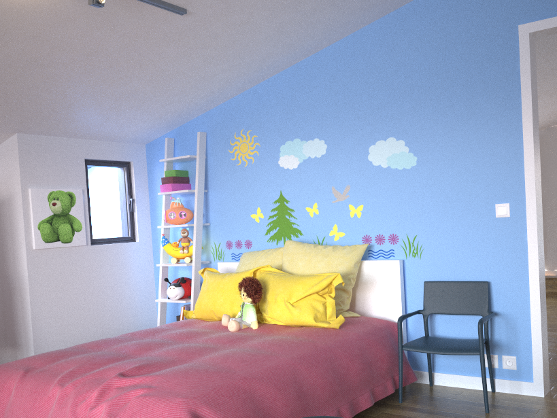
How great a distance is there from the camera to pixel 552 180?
9.45 m

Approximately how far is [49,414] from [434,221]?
2.47 metres

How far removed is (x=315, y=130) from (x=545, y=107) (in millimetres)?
4916

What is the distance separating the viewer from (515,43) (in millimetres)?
3509

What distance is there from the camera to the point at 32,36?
124 inches

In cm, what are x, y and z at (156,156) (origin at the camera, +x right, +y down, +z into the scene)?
(-106, -45, 523)

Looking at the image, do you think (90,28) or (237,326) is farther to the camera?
(237,326)

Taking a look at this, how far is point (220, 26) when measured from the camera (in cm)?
356

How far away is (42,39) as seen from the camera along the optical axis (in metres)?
3.20

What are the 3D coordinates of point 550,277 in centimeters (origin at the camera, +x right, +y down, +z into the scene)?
(416, 105, 918)

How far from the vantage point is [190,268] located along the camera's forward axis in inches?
198

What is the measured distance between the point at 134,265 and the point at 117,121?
1253 mm

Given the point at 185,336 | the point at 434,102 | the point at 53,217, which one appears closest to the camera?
the point at 185,336

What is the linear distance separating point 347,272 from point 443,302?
2.02ft

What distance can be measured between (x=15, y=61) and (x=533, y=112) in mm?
2899

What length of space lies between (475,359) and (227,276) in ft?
5.43

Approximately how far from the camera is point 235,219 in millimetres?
4733

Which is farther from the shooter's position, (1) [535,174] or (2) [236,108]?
(2) [236,108]

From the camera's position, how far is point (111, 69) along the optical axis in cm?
373

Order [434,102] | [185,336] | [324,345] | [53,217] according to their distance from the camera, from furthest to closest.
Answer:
[53,217] > [434,102] > [185,336] > [324,345]

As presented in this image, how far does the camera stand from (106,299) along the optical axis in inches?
191

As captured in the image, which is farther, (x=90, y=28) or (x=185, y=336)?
(x=185, y=336)

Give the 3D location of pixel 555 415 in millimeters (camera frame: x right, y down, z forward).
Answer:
(1452, 1081, 3098)
